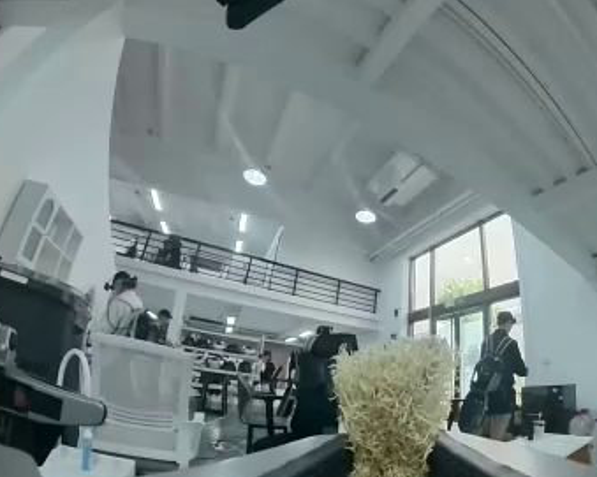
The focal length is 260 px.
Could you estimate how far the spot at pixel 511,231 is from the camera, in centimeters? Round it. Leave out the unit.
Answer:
413
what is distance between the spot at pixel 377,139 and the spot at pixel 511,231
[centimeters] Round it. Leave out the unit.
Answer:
329
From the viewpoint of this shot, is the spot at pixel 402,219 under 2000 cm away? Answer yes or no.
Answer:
yes
